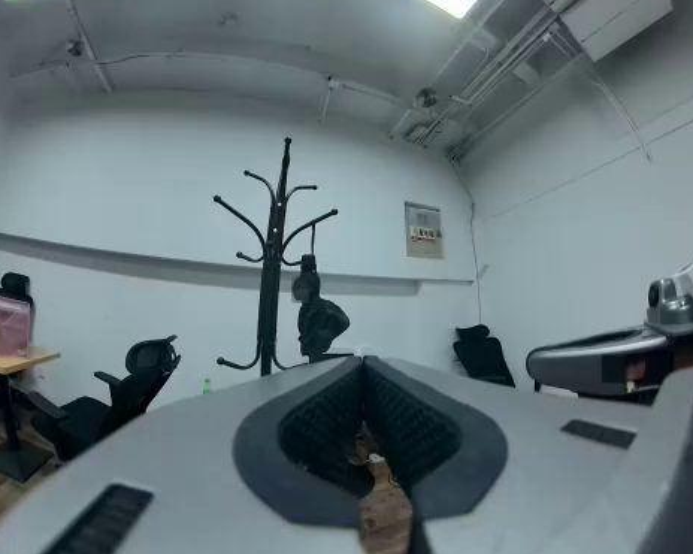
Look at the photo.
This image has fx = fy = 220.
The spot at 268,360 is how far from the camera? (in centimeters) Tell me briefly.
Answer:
The spot at 268,360 sits 64 centimeters from the camera.
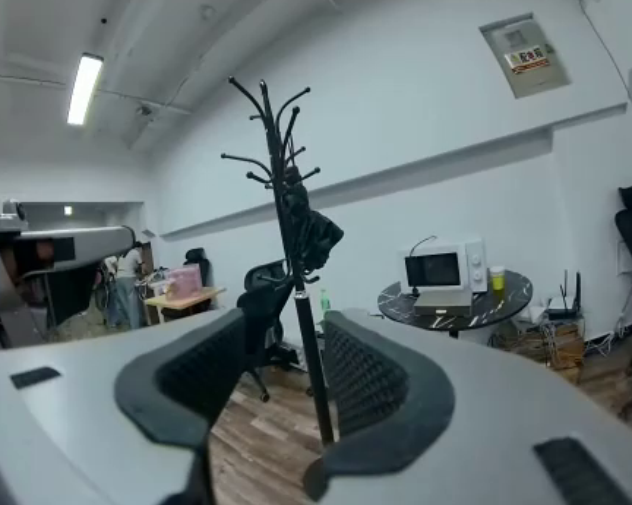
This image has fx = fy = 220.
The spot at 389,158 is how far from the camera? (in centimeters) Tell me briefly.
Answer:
The spot at 389,158 sits 135 centimeters from the camera.
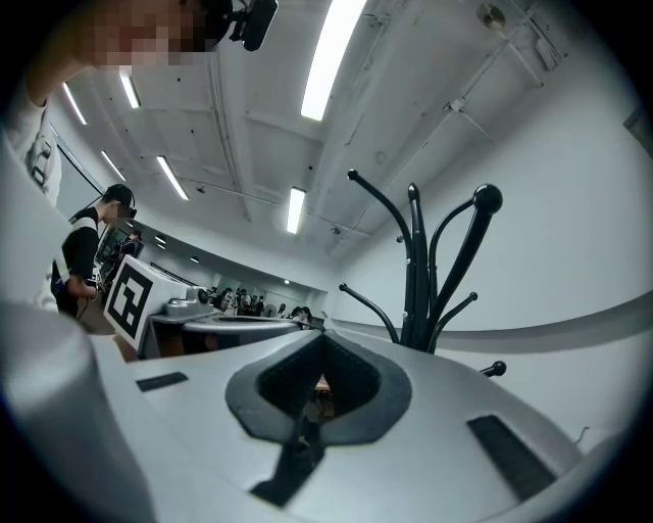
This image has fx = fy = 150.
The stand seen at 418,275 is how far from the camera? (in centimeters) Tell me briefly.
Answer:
The stand seen at 418,275 sits 24 centimeters from the camera.
